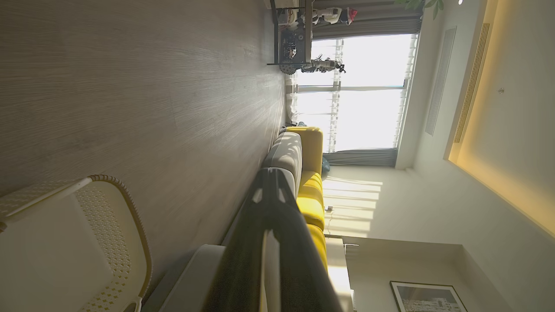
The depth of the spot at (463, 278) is 215.5cm.
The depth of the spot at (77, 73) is 41.5cm.
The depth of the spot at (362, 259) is 232.7cm.
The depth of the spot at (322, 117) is 378.5cm.
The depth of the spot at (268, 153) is 230.1cm.
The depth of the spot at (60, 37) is 37.9cm.
